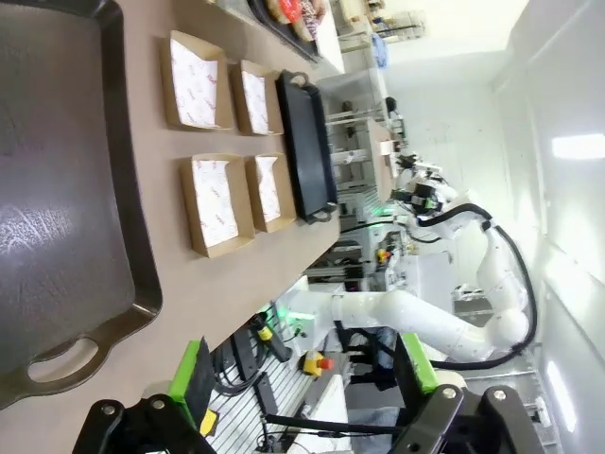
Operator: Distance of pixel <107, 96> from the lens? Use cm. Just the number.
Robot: 32.6
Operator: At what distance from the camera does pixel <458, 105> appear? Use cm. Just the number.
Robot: 398.0
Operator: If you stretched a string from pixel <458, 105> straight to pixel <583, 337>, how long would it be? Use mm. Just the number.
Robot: 3192
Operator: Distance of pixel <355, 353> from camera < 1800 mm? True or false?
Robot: false
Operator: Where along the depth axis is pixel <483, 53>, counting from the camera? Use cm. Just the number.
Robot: 341.6
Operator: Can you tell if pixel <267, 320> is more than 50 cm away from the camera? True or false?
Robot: true
